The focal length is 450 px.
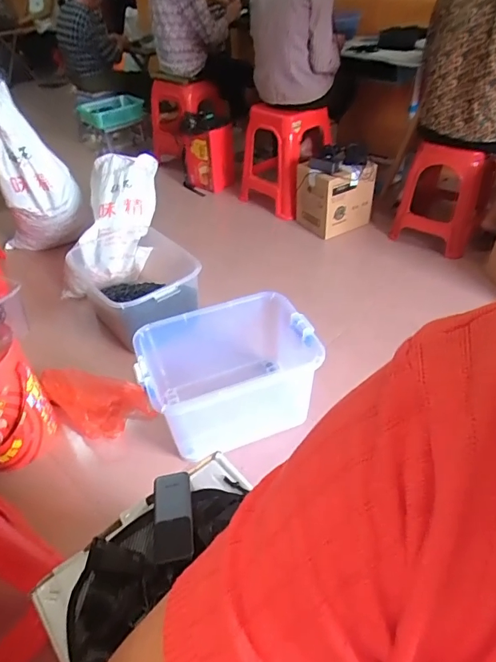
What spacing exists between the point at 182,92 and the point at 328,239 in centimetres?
118.5

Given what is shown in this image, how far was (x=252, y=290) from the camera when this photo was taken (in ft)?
7.554

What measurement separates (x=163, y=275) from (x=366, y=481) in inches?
70.25

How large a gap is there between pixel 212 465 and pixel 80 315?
1069mm

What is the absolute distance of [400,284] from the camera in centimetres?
196.5

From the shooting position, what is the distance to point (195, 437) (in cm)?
120.5

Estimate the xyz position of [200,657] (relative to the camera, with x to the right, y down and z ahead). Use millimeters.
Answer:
(-23, 156, 214)

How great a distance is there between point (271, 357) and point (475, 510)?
4.378 ft

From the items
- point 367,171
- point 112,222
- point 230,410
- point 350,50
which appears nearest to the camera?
point 230,410

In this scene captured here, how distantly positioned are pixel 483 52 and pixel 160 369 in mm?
1585

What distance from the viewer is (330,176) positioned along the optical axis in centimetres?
205.1

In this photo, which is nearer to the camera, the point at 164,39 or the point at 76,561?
the point at 76,561

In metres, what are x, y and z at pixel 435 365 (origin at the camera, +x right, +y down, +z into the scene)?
(0.071, 0.013, 0.169)

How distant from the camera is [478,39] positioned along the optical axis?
5.281ft

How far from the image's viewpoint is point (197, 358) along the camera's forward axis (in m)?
1.413

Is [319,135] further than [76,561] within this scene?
Yes

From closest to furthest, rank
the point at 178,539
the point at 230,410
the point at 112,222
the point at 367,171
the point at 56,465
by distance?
the point at 178,539 < the point at 230,410 < the point at 56,465 < the point at 112,222 < the point at 367,171

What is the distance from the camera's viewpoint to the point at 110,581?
586mm

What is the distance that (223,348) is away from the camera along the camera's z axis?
1.421m

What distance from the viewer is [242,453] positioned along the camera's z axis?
1.290m

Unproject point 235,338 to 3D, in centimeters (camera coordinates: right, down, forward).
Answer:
(-3.9, 2.4, 141.3)

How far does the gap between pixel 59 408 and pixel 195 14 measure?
6.278 feet

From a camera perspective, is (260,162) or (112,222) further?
(260,162)
